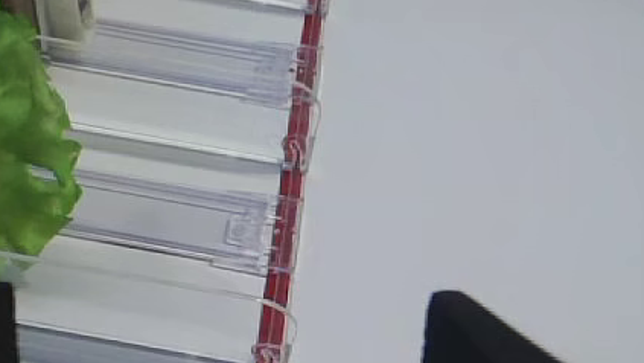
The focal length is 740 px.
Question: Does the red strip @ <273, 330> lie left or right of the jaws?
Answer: right

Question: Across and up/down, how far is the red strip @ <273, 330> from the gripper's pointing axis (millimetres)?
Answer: right: 19 mm, then down: 110 mm

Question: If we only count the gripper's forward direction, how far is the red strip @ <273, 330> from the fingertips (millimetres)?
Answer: 162 mm

